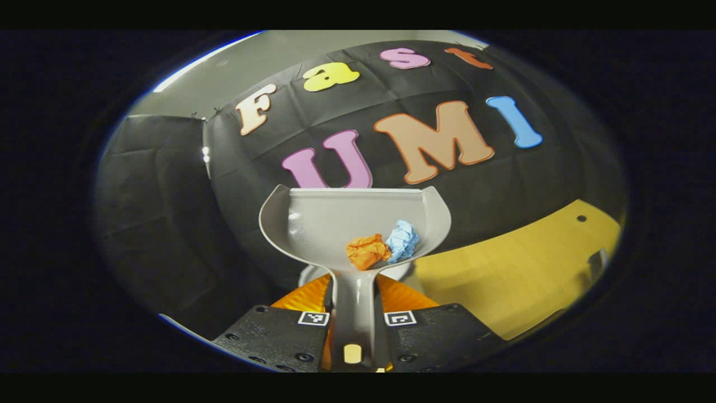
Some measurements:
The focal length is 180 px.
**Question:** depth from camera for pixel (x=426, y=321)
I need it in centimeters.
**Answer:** 5.9 cm

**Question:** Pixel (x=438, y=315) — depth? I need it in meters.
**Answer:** 0.061 m

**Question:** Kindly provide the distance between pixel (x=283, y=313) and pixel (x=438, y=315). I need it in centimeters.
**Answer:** 7.4 cm

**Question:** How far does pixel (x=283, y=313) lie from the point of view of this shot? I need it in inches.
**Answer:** 2.5 in

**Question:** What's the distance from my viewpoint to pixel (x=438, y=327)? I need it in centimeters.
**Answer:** 5.2 cm

